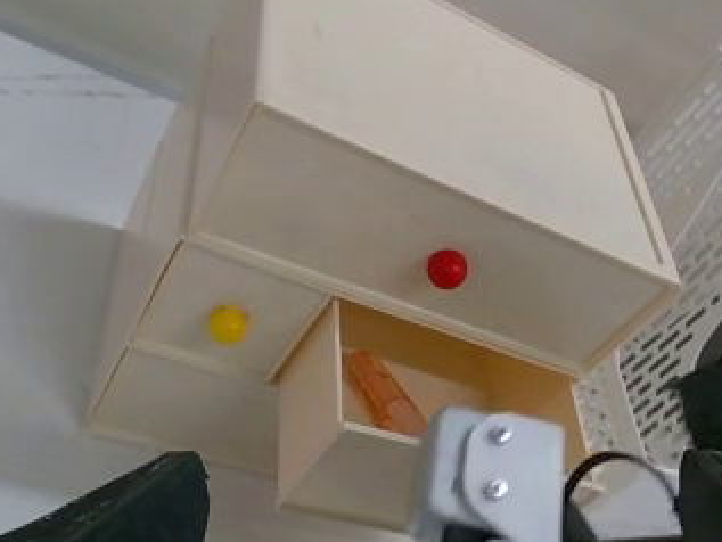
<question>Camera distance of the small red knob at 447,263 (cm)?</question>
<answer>41.0 cm.</answer>
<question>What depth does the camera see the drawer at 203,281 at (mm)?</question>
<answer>410 mm.</answer>
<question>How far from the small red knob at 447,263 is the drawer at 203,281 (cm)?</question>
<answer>11.2 cm.</answer>
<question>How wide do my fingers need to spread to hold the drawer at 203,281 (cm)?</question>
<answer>7.0 cm.</answer>
